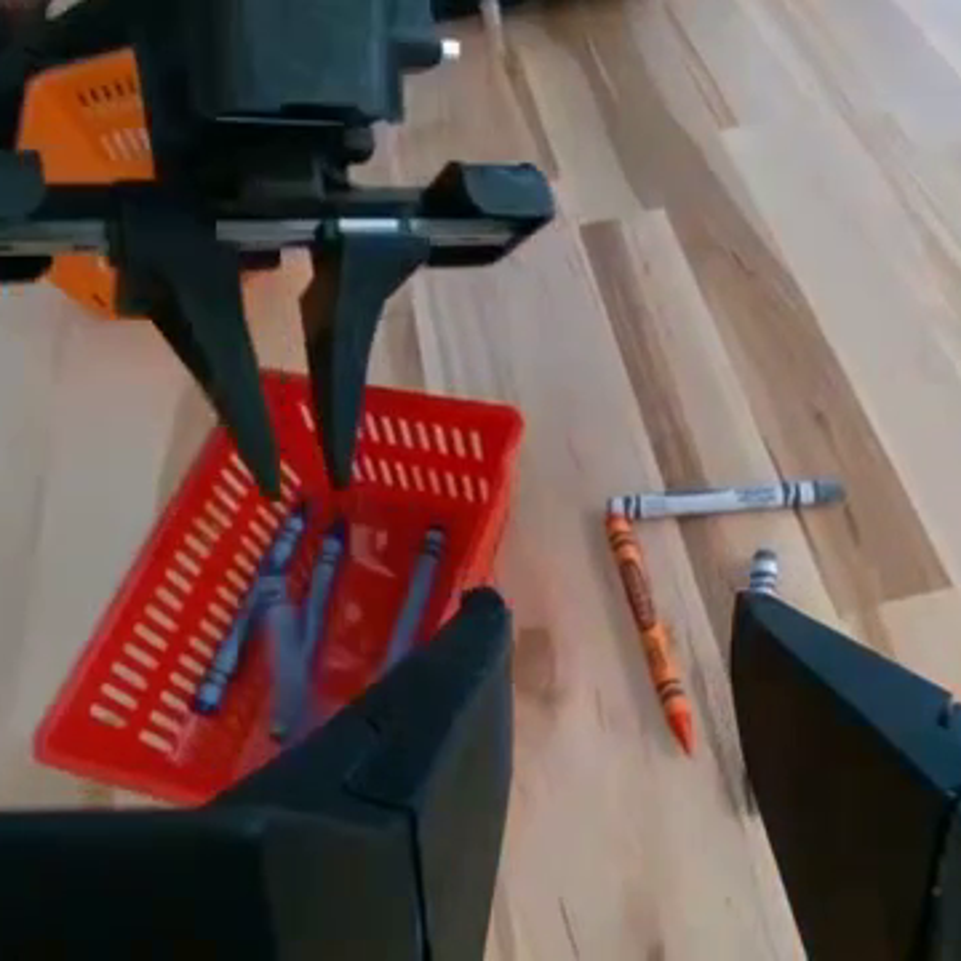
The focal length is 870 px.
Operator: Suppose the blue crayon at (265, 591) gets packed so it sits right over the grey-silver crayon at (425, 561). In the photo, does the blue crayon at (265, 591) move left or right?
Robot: right
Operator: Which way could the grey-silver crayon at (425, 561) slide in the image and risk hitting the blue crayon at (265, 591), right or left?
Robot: left
